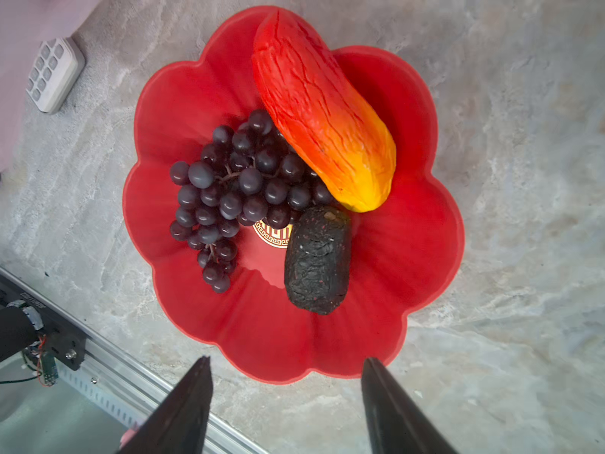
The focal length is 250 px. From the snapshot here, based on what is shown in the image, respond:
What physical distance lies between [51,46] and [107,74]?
0.06 meters

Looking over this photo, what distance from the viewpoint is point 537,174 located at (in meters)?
0.18

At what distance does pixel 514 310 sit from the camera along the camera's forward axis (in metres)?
0.21

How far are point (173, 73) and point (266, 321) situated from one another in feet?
0.67

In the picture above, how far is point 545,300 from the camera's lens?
0.659 feet

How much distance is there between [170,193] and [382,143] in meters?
0.18

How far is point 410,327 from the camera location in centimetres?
23.1

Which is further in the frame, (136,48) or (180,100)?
(136,48)

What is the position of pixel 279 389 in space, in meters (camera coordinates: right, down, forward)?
(-0.027, 0.172, 0.286)

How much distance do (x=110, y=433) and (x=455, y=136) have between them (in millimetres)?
597

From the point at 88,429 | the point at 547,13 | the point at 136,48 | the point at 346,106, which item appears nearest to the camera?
the point at 346,106

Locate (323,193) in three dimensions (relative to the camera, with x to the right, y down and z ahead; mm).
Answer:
(14, -22, 180)

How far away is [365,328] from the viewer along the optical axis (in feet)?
0.66

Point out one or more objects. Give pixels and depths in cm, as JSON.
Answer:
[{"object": "white keypad", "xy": [55, 75], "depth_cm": 23.7}, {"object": "red-yellow mango", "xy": [324, 110], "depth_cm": 13.8}, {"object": "red plate", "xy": [434, 235], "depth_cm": 16.6}]

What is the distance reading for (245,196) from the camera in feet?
0.61

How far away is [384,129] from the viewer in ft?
0.49

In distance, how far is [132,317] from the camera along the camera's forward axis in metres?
0.32

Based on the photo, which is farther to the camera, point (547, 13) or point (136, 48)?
point (136, 48)
